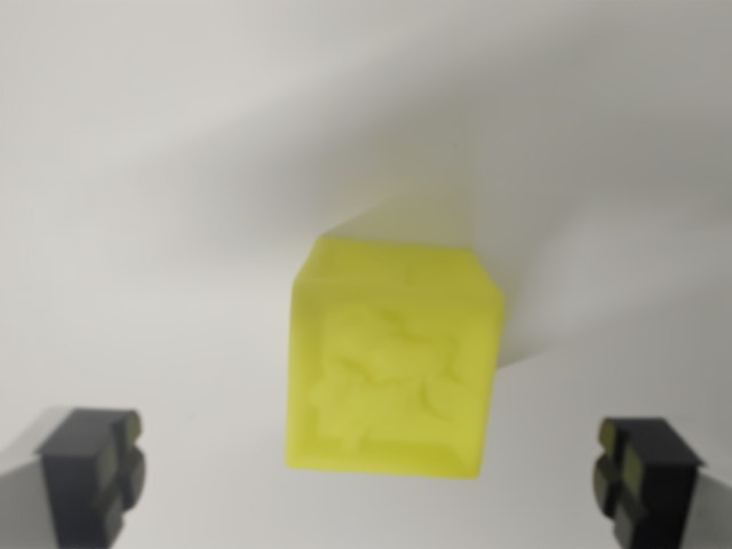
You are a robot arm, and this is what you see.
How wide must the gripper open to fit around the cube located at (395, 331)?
55 mm
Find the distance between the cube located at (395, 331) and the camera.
150 mm
